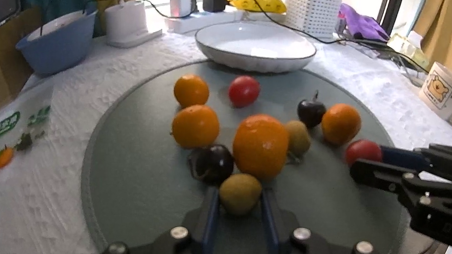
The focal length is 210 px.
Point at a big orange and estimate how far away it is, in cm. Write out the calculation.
Position in the image: (261, 139)
Endpoints: (234, 137), (286, 155)
Size in the image = sqrt((286 - 234)^2 + (155 - 137)^2) = 55 px
Physical size ≈ 3.5 cm
Depth = focal length * physical size / size in the image = 210 * 3.5 / 55 = 13.4 cm
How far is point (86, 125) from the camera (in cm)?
17.0
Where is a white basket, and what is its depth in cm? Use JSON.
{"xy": [312, 9], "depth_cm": 34.7}
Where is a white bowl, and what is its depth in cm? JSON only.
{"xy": [263, 47], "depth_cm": 30.9}
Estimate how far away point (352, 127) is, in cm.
15.9
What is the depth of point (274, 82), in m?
0.243
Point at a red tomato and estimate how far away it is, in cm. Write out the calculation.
Position in the image: (244, 88)
Endpoints: (237, 77), (250, 104)
Size in the image = sqrt((250 - 237)^2 + (104 - 77)^2) = 30 px
Physical size ≈ 2.9 cm
Depth = focal length * physical size / size in the image = 210 * 2.9 / 30 = 20.3 cm
